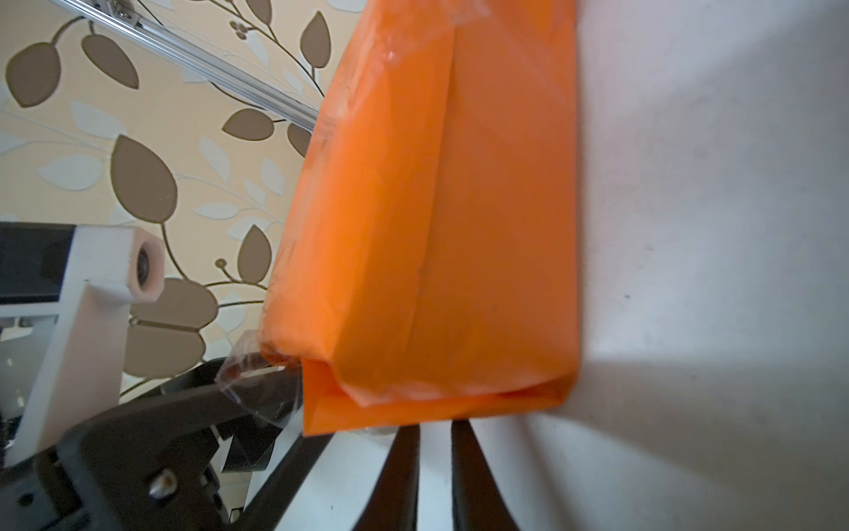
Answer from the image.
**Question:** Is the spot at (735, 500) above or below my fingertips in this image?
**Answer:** The spot at (735, 500) appears below the fingertips in the image.

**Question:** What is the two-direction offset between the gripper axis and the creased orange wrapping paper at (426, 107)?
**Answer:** Move 0.2 cm left and 8.7 cm up.

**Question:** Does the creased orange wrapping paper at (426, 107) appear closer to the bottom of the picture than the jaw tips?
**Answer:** No.

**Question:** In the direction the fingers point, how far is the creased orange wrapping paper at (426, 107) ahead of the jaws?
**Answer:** About 1.1 cm, forward only.

